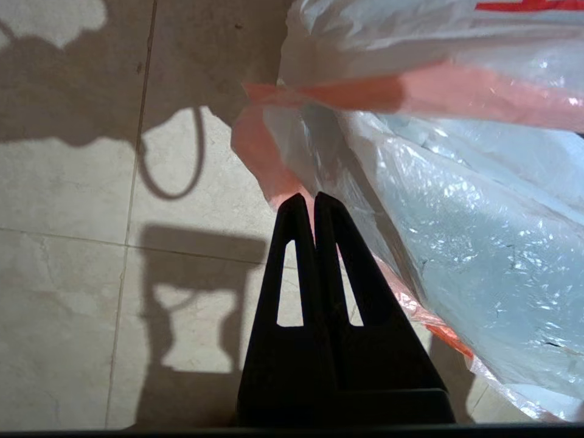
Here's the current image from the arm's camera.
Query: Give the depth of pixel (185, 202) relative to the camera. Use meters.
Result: ~0.439 meters
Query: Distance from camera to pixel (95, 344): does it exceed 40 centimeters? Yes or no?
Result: yes
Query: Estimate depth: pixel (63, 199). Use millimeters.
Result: ~410 millimeters
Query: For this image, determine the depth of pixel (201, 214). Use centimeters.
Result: ~44.8 centimeters
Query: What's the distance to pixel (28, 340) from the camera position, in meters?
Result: ~0.473 meters
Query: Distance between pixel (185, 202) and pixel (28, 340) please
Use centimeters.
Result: ~27.1 centimeters
